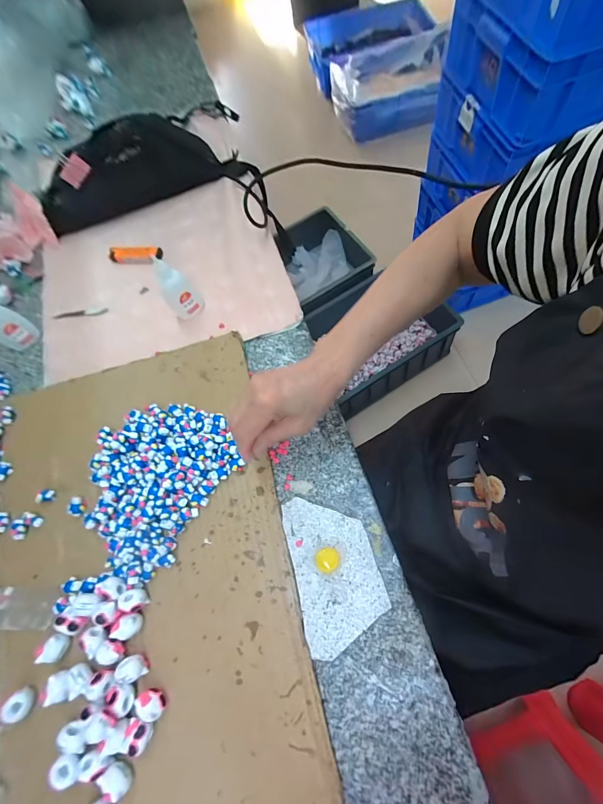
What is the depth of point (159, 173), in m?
0.465
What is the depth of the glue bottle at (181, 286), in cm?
42.8
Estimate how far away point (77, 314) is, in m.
0.473
